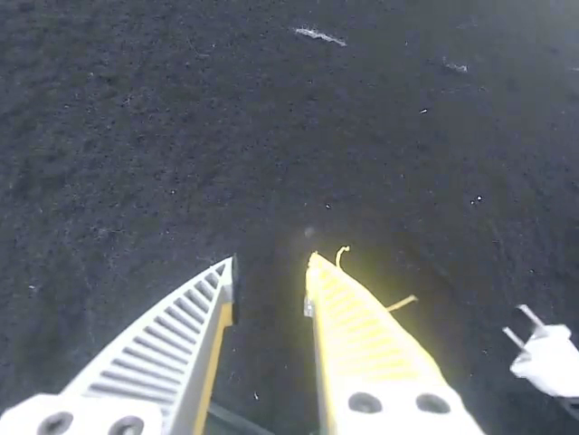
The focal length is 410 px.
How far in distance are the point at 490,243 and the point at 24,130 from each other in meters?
0.228

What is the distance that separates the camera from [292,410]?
0.512ft

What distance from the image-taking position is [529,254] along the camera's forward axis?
217 millimetres

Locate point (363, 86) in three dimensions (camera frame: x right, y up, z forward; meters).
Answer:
(0.050, 0.074, 0.246)

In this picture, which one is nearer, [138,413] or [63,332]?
[138,413]

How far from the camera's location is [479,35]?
0.298m

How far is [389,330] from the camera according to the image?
91 millimetres

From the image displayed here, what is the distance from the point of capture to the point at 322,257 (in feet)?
0.614

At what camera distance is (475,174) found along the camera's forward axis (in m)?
0.235

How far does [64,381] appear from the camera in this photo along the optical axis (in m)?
0.142

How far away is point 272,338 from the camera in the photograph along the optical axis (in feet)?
0.544

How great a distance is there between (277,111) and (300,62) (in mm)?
42

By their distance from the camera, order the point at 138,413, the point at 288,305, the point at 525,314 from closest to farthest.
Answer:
the point at 138,413
the point at 288,305
the point at 525,314

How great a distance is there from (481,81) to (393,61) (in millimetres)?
64

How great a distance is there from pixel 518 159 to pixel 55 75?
0.257 meters

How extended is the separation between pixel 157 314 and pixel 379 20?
0.255m

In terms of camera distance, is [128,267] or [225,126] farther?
[225,126]

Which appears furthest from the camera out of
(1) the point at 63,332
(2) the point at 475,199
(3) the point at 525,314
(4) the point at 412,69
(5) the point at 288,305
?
(4) the point at 412,69

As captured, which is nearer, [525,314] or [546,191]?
[525,314]

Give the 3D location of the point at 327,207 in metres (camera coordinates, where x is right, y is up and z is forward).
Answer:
(0.023, 0.002, 0.200)

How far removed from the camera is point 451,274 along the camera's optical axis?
20.0cm

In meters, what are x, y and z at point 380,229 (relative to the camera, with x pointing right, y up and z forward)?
(0.050, -0.009, 0.202)

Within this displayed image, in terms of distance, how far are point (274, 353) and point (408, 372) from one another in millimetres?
92
